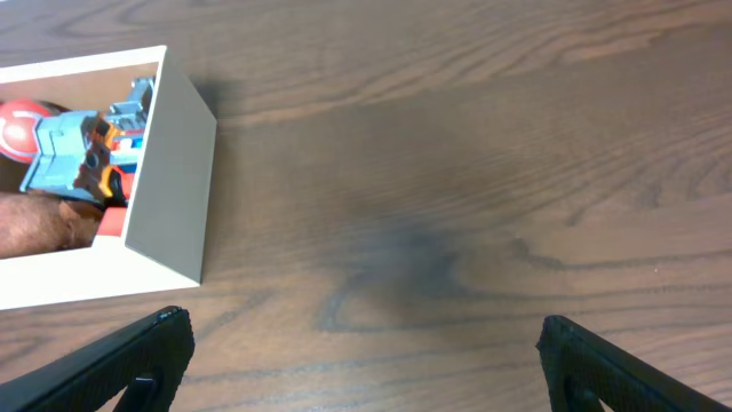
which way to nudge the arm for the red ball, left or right Left.
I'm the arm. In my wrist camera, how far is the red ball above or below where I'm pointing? 1.2 cm up.
